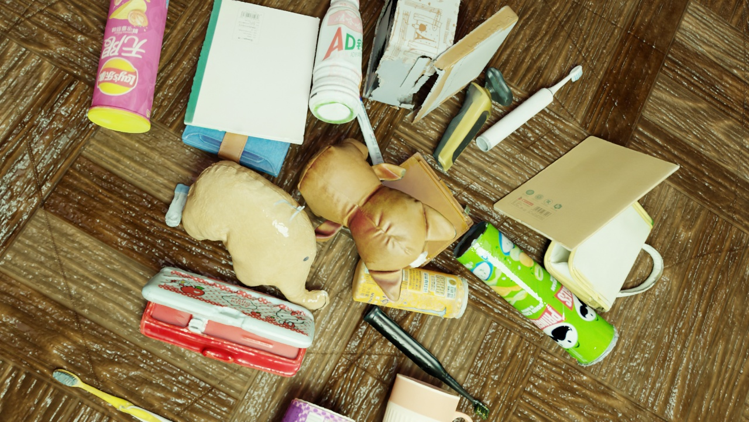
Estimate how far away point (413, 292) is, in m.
0.680
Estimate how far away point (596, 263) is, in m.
0.755
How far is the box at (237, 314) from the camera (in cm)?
63.7
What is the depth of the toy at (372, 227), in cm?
67.1
